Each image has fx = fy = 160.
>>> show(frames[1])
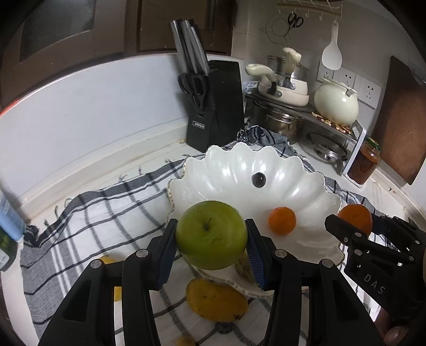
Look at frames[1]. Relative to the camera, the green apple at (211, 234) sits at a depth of 8.7 centimetres.
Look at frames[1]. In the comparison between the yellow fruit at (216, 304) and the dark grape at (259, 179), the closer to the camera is the yellow fruit.
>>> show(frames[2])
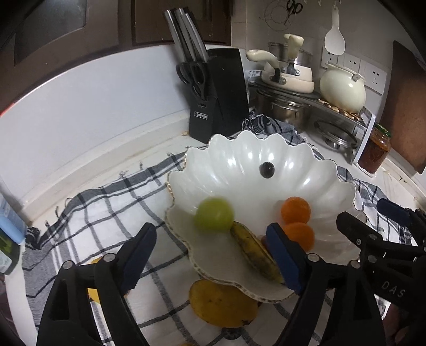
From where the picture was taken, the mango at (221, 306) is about 12.5 centimetres away.
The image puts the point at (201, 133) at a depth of 39.2 centimetres.
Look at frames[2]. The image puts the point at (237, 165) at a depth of 29.7 centimetres.
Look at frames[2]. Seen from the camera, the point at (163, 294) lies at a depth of 15.8 centimetres.
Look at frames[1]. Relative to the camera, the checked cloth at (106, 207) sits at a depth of 26.3 centimetres.
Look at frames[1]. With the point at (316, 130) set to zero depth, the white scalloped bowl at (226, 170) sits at -20.2 centimetres.
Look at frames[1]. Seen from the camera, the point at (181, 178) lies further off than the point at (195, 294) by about 9.6 centimetres.
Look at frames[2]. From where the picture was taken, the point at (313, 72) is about 41.7 centimetres away.
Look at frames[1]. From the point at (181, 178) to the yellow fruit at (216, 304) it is 18.3 centimetres.
